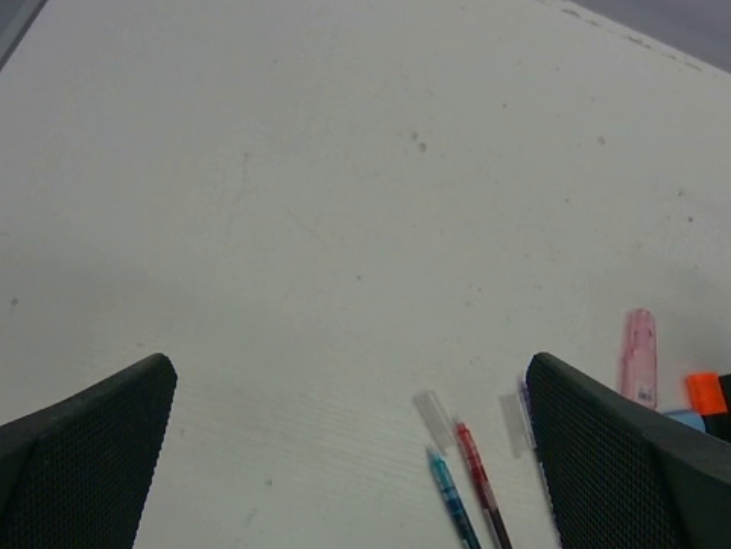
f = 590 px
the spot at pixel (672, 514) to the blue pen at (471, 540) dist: 12.8 inches
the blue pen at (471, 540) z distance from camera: 14.6 inches
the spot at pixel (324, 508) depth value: 14.3 inches
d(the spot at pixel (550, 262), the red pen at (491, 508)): 7.9 inches
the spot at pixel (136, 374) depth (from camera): 5.2 inches
